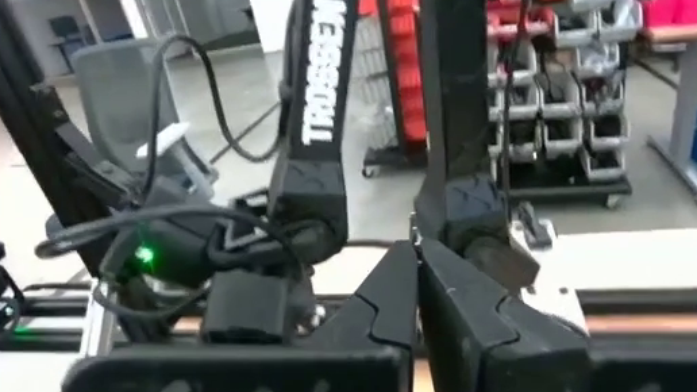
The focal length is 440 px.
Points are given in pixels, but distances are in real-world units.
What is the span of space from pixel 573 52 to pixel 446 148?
5.622ft

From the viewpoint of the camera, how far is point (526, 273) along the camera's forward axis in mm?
350

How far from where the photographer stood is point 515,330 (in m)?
0.061

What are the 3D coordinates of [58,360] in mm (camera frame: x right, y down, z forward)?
(-328, 186, 514)

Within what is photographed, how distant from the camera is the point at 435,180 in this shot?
1.125 feet

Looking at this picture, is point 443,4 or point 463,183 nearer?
point 443,4

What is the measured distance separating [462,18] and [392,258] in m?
0.251

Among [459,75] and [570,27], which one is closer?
[459,75]

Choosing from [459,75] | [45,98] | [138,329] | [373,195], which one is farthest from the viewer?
[373,195]

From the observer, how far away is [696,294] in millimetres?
385

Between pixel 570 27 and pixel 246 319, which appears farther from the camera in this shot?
pixel 570 27

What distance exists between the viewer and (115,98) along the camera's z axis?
1892 mm

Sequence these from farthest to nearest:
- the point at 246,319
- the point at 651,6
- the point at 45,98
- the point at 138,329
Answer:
the point at 651,6 → the point at 138,329 → the point at 45,98 → the point at 246,319

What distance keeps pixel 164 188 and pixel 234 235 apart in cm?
6.4

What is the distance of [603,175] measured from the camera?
1.877 m

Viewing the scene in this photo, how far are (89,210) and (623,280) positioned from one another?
20.25 inches

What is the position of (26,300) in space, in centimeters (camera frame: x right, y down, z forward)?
(-41.8, 13.6, 58.9)

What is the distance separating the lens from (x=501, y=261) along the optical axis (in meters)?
0.340

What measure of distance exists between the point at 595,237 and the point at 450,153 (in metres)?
0.289

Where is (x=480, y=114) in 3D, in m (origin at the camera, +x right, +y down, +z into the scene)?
(0.100, -0.062, 0.324)

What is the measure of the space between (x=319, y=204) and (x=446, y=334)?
238mm

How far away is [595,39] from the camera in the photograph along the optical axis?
1.609 metres

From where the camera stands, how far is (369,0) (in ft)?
7.081
